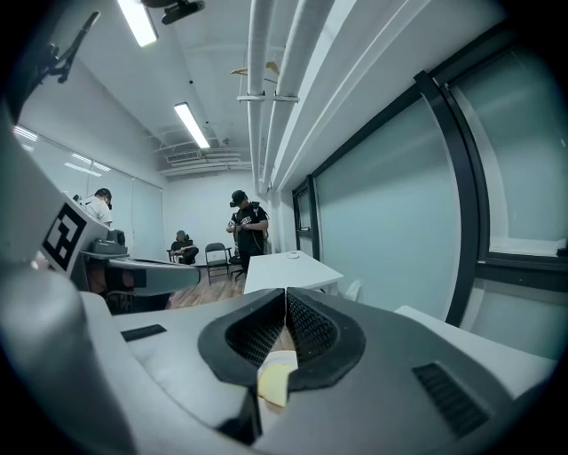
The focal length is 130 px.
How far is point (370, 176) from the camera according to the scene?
872 mm

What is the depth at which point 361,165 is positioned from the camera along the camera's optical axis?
0.94 m

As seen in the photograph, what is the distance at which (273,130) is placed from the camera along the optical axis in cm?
110.3

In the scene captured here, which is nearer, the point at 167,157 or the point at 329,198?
the point at 329,198

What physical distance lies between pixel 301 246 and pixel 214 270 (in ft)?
7.71

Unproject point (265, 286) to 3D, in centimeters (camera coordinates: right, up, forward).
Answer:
(-11.9, -36.2, 74.7)

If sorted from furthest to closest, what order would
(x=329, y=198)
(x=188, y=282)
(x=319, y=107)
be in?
(x=329, y=198) → (x=319, y=107) → (x=188, y=282)

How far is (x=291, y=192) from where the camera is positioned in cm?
273.9

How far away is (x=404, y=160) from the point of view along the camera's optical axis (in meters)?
0.58

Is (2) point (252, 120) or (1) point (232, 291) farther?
(1) point (232, 291)

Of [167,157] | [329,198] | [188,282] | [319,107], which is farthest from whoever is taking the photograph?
[167,157]

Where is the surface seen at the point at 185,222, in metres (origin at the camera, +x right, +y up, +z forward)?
(-2.886, 0.074, 3.361)

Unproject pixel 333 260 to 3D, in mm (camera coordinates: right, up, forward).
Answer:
(569, -430, 1545)

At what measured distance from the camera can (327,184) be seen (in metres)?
1.53

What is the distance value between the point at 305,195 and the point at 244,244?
1283 millimetres

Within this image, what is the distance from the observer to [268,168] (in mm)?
1974

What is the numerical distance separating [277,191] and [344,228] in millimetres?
2144

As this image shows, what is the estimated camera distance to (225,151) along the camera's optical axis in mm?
3113

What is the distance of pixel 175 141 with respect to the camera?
7.935 ft

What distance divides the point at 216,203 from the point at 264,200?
138.9 centimetres

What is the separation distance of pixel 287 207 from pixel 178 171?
3122 mm

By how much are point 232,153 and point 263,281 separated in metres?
3.50

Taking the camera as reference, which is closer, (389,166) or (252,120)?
(389,166)
